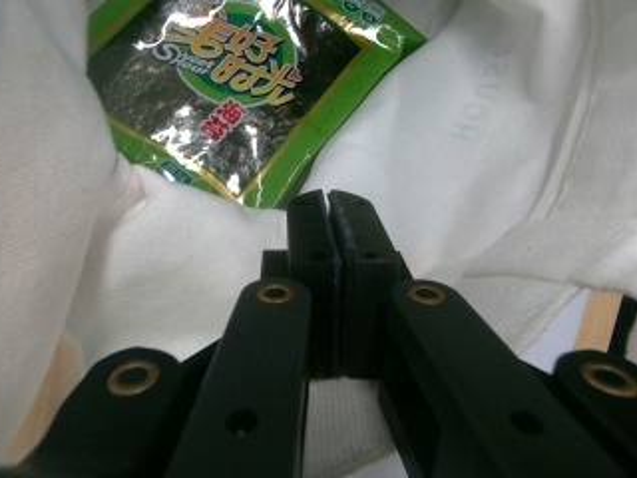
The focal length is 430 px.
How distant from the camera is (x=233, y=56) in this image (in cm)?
17.7

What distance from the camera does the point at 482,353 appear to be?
0.206ft

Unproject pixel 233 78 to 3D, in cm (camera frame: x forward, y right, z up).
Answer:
(17.5, -3.5, 6.5)

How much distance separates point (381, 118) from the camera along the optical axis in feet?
0.561

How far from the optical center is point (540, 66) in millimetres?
162

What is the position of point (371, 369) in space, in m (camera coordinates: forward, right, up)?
(0.088, 0.011, -0.026)

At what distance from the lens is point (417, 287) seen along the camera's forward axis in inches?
3.11

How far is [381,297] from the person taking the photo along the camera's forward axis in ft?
0.275

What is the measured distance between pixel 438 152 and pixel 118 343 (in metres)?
0.126

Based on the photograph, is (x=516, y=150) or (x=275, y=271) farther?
(x=516, y=150)

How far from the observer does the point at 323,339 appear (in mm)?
87

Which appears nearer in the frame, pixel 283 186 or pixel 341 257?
pixel 341 257

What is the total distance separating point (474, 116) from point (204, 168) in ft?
0.346

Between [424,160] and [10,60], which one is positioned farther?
[424,160]

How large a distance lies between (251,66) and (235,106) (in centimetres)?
2.0

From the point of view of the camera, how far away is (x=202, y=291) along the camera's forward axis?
0.374 ft

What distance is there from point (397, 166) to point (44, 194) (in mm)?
117

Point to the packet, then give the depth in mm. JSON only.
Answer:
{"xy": [243, 90], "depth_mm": 174}
